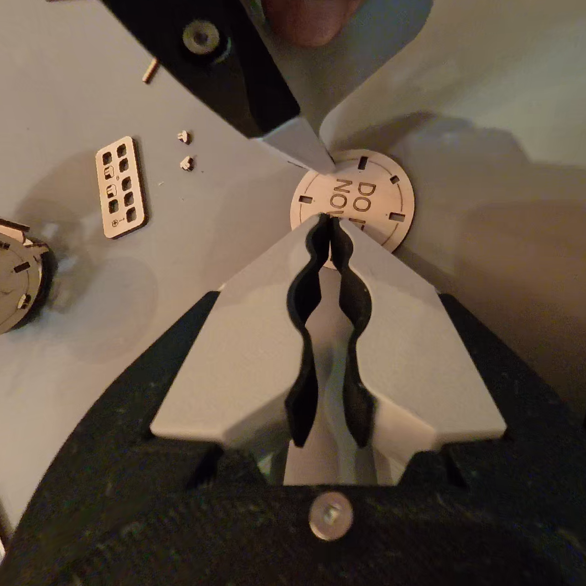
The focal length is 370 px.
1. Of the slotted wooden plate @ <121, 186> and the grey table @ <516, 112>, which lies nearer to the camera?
the grey table
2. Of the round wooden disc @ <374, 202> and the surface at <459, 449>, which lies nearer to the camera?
the surface at <459, 449>
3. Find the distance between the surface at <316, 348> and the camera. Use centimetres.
14.8 centimetres
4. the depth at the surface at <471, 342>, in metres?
0.080 metres
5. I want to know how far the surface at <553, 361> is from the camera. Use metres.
0.115 metres
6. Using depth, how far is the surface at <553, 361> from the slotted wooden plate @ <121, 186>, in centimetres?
21.0 centimetres
